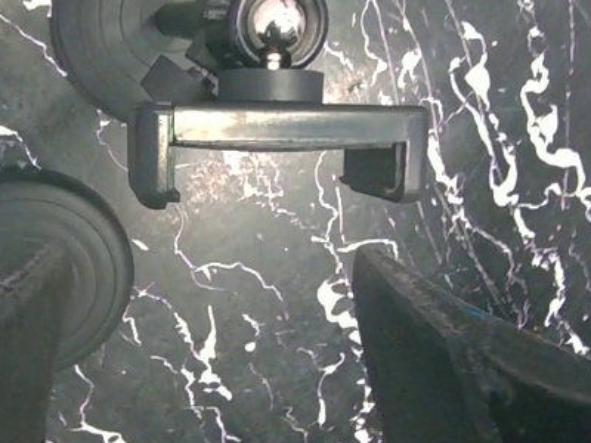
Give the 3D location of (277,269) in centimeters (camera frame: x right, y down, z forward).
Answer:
(-1.2, 2.8, 38.3)

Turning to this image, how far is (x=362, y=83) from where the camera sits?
0.368 metres

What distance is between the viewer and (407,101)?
0.381 metres

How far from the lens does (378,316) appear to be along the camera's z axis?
0.415 ft

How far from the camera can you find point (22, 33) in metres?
0.294

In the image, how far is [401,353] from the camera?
0.368 ft

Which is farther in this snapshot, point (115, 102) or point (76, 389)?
point (76, 389)

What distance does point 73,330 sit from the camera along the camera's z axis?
32.8 cm

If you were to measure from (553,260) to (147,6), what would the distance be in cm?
31.8

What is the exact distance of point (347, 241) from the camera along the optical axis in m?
0.395

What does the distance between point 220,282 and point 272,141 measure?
233mm

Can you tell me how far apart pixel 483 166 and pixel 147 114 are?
1.028 ft

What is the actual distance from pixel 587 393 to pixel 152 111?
10.2cm

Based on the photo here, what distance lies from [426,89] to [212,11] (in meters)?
0.242

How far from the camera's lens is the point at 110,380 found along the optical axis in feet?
1.199

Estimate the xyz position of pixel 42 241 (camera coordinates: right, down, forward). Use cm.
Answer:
(-12.7, 1.0, 30.9)

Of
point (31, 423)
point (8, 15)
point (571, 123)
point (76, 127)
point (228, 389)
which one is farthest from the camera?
point (571, 123)

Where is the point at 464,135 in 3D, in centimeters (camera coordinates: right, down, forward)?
(10.2, -5.3, 40.3)

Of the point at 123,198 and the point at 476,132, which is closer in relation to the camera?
the point at 123,198

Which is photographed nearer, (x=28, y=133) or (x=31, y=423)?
(x=31, y=423)

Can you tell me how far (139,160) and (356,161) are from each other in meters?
0.062

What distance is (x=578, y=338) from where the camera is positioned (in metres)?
0.488

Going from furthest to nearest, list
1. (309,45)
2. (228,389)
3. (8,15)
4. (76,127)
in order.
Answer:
(228,389) > (76,127) > (8,15) > (309,45)
